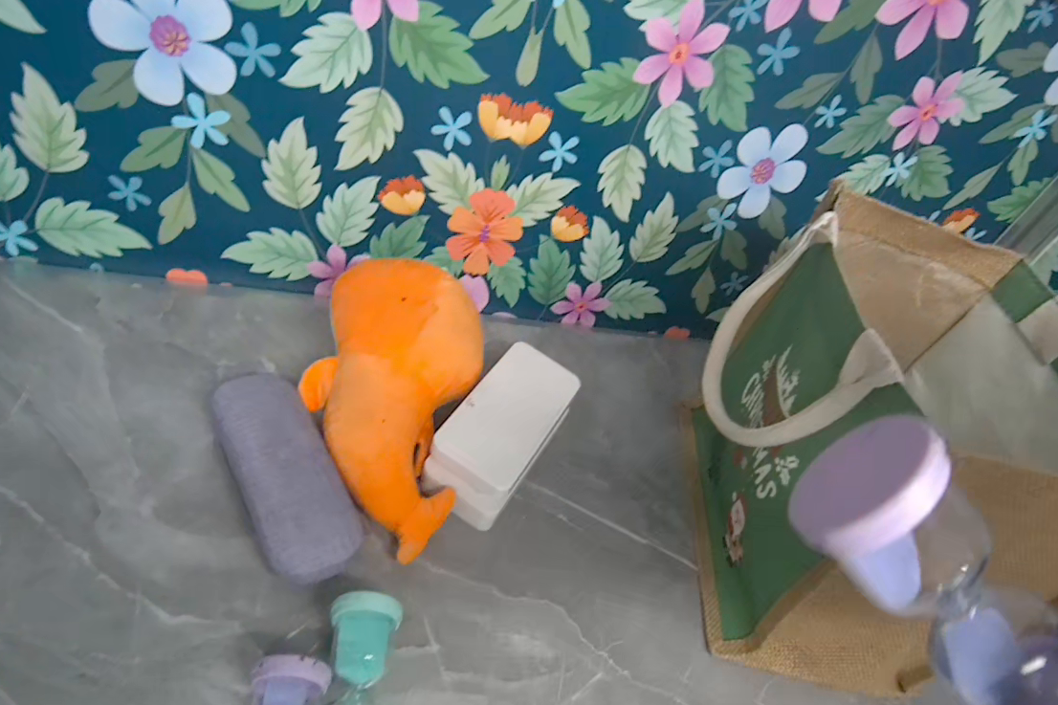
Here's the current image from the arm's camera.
(1) Seen in the photo, is the orange plush whale positioned left or right of the canvas bag @ (x=840, y=297)?
Solution: Left.
(2) Please say whether the white box @ (x=502, y=424) appears left or right of the canvas bag @ (x=840, y=297) in the photo.
Solution: Left.
(3) From this view, does the white box @ (x=502, y=424) appear wider than 14 cm? Answer yes or no.
Solution: No.
(4) Relative to the white box @ (x=502, y=424), is the canvas bag @ (x=840, y=297) up or down in the image?
Solution: Up.
